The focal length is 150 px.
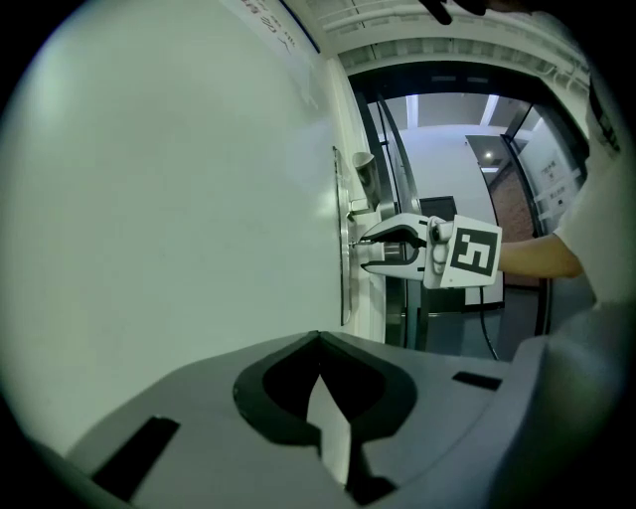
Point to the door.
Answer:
(149, 199)

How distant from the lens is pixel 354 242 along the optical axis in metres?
0.268

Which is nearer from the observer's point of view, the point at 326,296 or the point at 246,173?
the point at 246,173

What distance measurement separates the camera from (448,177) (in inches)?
93.51

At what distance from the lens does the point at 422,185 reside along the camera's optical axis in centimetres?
261.8

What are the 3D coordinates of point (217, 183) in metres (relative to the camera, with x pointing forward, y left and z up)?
(0.070, 0.056, 0.040)

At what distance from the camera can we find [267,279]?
102 millimetres

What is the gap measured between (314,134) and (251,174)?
16.1 cm

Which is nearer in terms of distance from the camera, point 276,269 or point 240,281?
point 240,281

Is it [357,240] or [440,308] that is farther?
[440,308]

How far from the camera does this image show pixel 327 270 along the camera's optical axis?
0.631 feet

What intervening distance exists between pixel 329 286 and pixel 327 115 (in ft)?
1.127

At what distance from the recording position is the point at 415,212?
1.766ft

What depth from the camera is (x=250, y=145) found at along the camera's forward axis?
0.297 feet

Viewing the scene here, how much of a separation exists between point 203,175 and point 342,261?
0.207 meters

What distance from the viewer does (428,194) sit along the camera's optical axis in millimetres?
2561

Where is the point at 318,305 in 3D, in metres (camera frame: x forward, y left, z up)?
(0.165, -0.002, -0.057)

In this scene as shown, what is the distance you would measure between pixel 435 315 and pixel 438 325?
1.578 feet
